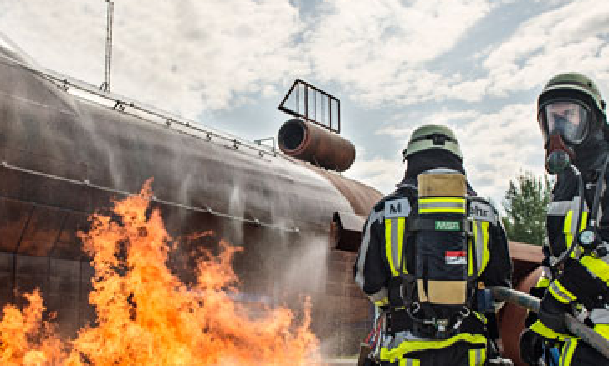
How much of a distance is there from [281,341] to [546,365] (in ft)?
66.0

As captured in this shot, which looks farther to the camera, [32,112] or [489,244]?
[32,112]

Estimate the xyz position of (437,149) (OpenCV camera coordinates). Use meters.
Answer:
(0.74, -0.18, 4.28)

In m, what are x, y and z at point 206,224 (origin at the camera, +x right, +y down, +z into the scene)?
(-2.76, 1.20, 21.55)

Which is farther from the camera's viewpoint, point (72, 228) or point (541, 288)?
point (72, 228)

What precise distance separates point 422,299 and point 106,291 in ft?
54.0

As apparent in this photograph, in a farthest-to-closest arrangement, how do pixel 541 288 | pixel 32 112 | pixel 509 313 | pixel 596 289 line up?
pixel 32 112 → pixel 509 313 → pixel 541 288 → pixel 596 289

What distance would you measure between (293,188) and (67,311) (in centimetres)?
1004

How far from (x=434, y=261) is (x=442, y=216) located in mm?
241

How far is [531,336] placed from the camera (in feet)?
13.1

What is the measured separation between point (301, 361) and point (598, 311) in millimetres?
21556

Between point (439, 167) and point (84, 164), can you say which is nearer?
point (439, 167)

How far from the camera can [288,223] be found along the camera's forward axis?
25.0 metres

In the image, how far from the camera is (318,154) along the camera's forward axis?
3401 centimetres

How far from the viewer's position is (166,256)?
20039mm

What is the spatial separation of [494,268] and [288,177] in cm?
2261

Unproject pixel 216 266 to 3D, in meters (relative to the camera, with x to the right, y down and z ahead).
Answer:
(-2.51, 2.40, 21.70)

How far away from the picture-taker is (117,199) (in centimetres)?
1930

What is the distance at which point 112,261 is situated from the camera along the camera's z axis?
1955 cm

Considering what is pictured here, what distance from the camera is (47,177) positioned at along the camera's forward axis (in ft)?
57.9

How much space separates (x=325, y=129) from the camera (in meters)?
35.3

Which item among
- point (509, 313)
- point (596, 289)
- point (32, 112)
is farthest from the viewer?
point (32, 112)

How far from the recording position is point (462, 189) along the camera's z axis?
13.2ft
